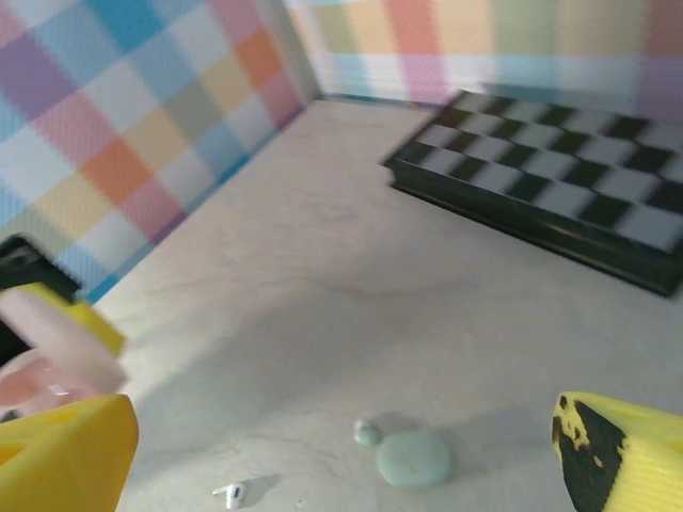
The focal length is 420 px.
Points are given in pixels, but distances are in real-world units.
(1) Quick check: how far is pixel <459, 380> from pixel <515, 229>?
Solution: 18.1 cm
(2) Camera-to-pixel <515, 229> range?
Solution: 45.8 cm
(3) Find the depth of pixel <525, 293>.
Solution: 41.6 cm
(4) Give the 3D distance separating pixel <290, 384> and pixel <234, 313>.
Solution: 14.9 cm
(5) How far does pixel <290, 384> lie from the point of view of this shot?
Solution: 45.1 cm
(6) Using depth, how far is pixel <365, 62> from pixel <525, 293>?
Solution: 53.8 cm
